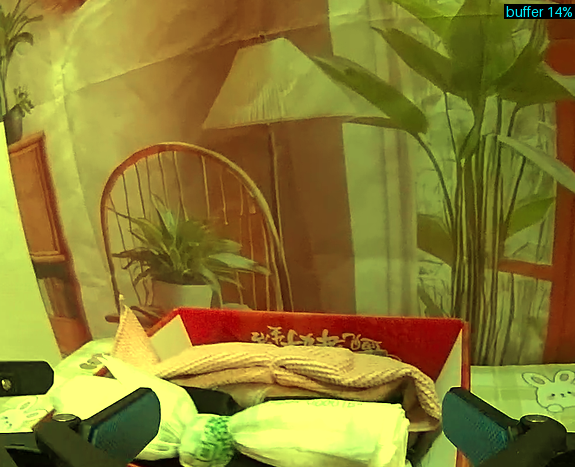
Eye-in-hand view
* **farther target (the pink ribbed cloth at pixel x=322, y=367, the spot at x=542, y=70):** the spot at x=542, y=70
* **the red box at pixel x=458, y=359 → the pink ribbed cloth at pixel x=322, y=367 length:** 11.3 cm
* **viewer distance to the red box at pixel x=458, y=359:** 32.0 cm
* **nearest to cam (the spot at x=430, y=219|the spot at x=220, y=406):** the spot at x=220, y=406
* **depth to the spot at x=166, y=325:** 45.1 cm
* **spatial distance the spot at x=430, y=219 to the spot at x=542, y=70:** 25.5 cm
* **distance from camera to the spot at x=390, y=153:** 56.3 cm
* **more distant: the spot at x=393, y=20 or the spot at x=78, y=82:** the spot at x=78, y=82
